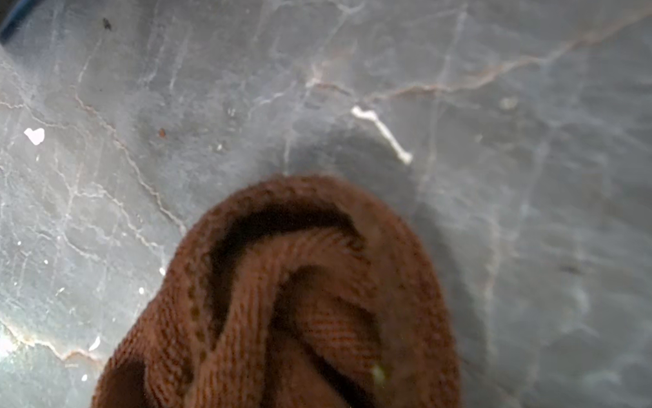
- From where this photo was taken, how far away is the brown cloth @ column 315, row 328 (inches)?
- It's about 3 in away.
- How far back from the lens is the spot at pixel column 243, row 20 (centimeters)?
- The spot at pixel column 243, row 20 sits about 11 cm away.
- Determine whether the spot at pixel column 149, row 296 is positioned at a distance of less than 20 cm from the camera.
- Yes.
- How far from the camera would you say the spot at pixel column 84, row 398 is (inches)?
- Looks like 5 in.
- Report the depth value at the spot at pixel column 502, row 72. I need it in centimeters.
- Somewhere near 9 cm.
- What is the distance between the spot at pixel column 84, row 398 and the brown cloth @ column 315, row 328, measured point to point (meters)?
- 0.08 m
